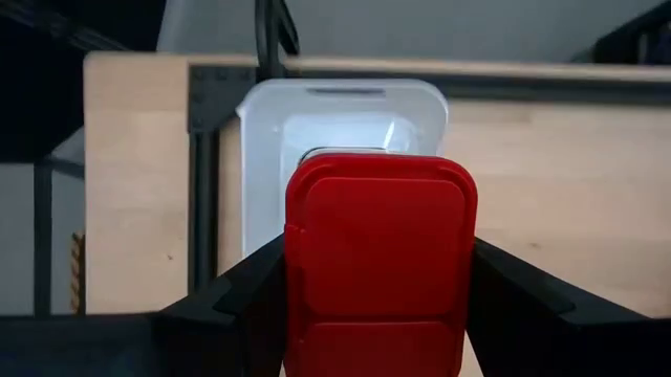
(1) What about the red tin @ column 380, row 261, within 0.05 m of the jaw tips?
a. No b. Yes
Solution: b
